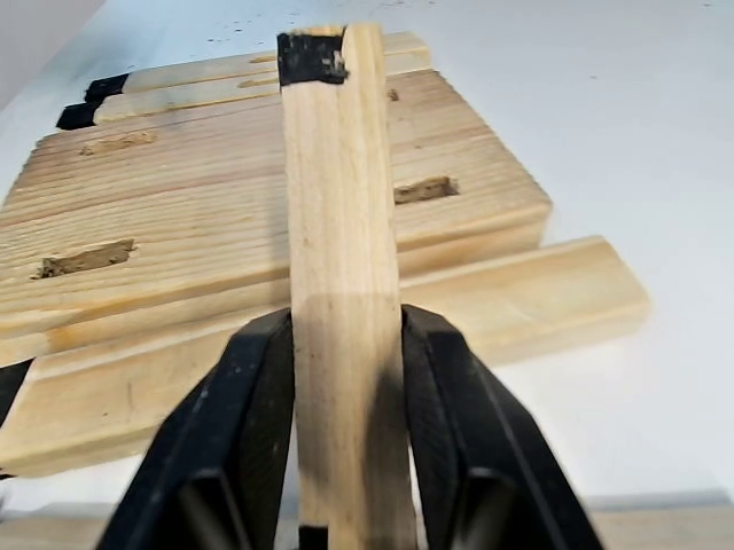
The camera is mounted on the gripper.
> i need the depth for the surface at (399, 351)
8.8 centimetres
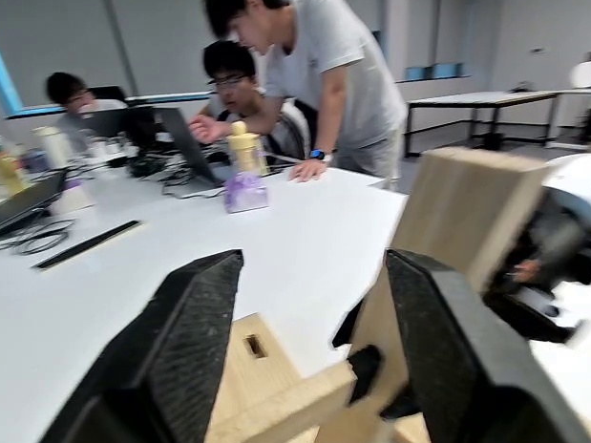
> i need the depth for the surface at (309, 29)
98.6 centimetres
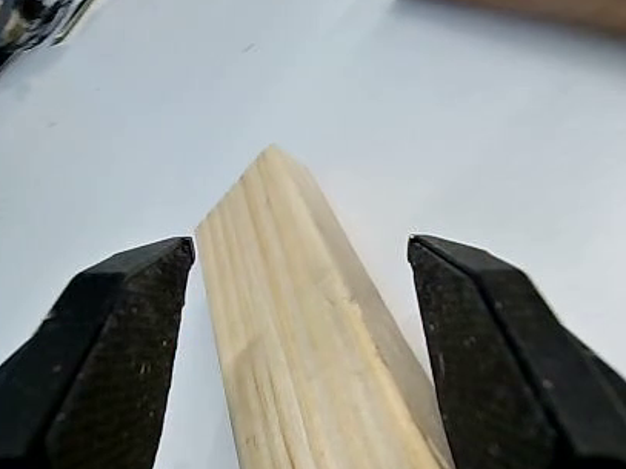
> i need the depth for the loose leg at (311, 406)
9.8 centimetres
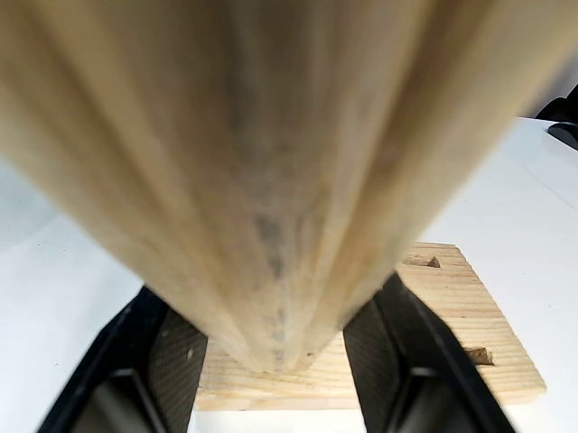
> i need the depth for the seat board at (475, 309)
16.1 centimetres
